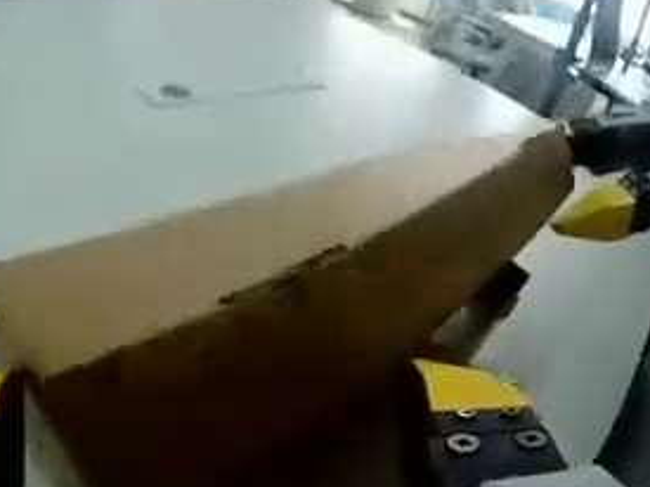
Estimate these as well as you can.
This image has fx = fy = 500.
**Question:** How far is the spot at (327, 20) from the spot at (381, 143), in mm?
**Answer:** Roughly 615 millimetres

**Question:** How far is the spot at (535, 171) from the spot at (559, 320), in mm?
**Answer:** Roughly 243 millimetres

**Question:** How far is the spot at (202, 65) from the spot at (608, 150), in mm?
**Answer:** Roughly 575 millimetres

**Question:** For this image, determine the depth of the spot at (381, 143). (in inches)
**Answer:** Roughly 24.8 inches

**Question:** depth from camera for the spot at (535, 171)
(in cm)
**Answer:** Roughly 26.1 centimetres

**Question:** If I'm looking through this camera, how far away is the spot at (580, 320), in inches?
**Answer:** Roughly 17.8 inches

